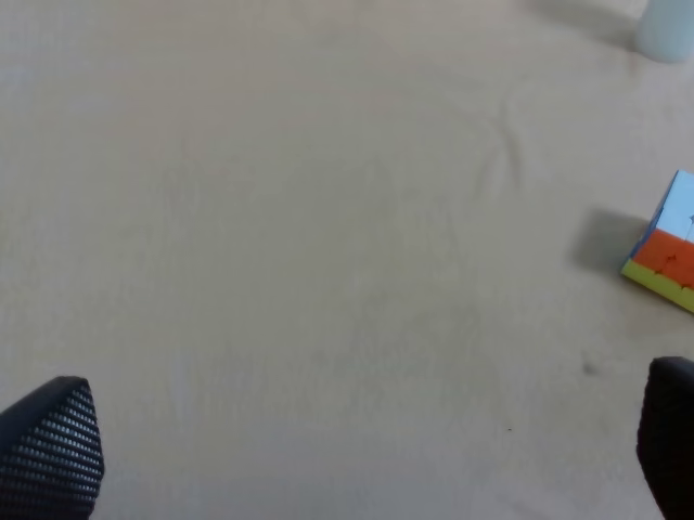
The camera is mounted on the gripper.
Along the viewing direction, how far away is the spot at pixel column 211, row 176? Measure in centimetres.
47.6 centimetres
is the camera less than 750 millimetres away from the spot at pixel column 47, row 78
yes
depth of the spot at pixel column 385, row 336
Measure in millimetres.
406 millimetres
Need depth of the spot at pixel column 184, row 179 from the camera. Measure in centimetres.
47.3 centimetres
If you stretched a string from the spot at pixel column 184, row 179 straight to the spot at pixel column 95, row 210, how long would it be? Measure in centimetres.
6.3 centimetres
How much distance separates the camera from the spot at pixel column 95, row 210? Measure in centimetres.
45.5 centimetres
